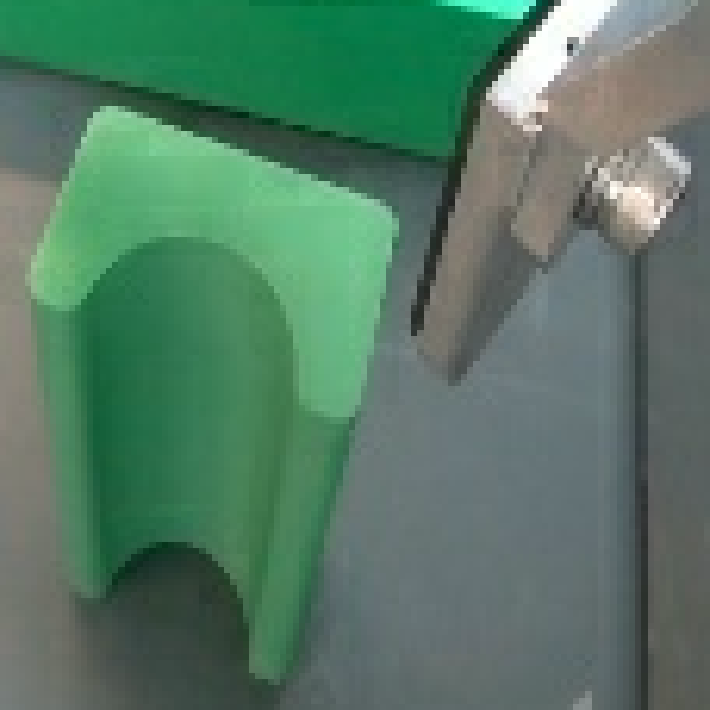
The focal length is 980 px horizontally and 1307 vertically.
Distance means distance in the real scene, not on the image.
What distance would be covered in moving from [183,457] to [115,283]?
2.31 inches

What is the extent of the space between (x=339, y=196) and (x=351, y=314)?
20 mm

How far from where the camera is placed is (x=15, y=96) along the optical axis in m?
0.302

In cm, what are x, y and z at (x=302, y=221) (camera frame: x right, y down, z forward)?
(-1.0, -1.8, 17.4)

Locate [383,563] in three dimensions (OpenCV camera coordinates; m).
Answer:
(0.006, 0.040, 0.260)

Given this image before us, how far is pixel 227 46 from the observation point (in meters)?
0.294

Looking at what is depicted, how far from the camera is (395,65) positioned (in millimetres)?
294

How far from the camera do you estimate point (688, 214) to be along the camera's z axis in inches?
11.78

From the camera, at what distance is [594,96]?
0.108 meters

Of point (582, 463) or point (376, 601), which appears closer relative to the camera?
point (376, 601)

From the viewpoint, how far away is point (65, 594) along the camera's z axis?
0.792 ft

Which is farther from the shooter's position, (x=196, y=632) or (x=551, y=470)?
(x=551, y=470)

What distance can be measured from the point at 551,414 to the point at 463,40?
83mm

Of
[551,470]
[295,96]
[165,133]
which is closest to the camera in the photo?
[165,133]

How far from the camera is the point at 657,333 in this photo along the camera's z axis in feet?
0.950

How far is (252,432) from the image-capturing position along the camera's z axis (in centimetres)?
20.2

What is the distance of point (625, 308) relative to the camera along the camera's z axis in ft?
1.007

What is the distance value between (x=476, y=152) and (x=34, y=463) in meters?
0.171

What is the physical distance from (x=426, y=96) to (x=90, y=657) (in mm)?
158

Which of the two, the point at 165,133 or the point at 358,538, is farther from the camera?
the point at 358,538

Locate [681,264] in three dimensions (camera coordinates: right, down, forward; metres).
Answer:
(0.091, -0.020, 0.293)

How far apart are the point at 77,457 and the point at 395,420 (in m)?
0.108

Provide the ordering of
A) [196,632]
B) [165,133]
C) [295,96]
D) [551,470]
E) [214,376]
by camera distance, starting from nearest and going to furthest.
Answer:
[165,133], [214,376], [196,632], [551,470], [295,96]
